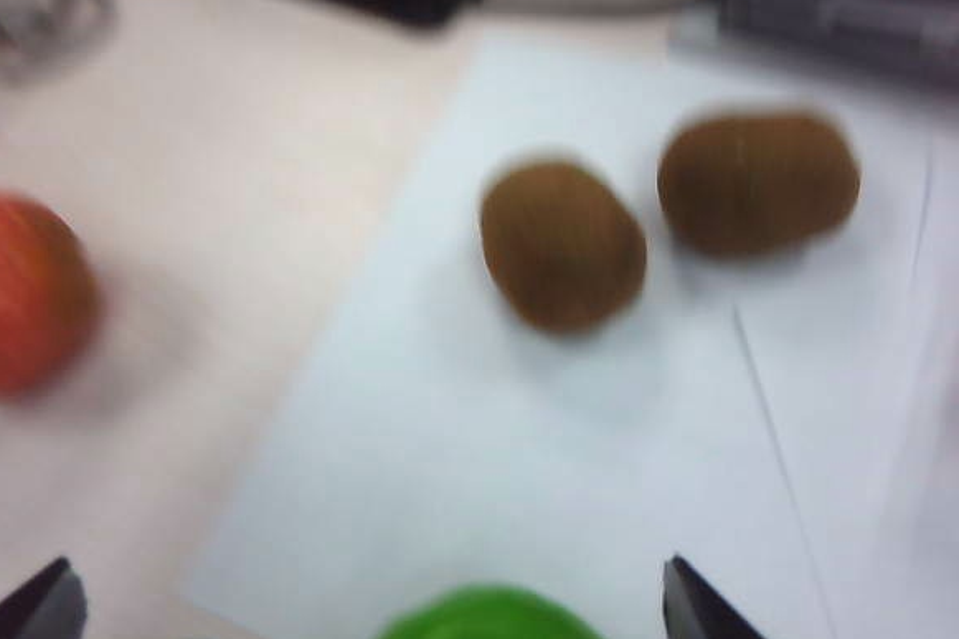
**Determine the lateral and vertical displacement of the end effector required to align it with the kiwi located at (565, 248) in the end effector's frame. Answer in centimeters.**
Go 4.9 cm to the right and 4.7 cm down.

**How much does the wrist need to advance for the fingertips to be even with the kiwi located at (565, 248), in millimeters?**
The kiwi located at (565, 248) is 166 mm ahead.

